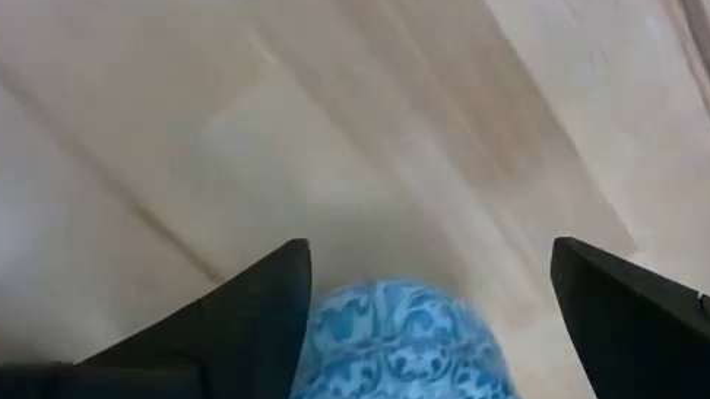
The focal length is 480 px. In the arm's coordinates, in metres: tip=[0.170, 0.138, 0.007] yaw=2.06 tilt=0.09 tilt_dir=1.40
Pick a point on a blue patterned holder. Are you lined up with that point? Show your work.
Blue patterned holder: at (403, 370)
Going straight down, the gripper lands at: (434, 229)
Error right in the image ≈ -0.011 m
Error up in the image ≈ -0.011 m
Image right, in the arm's axes = (cos(yaw), sin(yaw)) = (cos(2.06), sin(2.06)) = (-0.470, 0.883)
Image up, in the arm's axes = (-sin(yaw), cos(yaw)) = (-0.883, -0.470)
Move = error right * image right + error up * image up = -0.011 * (-0.470, 0.883) + (-0.011) * (-0.883, -0.470) = (0.015, -0.005) m
Target = tip + move = (0.170, 0.138) + (0.015, -0.005) = (0.185, 0.133) m
Length of the move = sqrt(0.015^2 + (-0.005)^2) = 0.016 m
Lined up (within 0.02 m)? 0.016 < 0.02, so yes
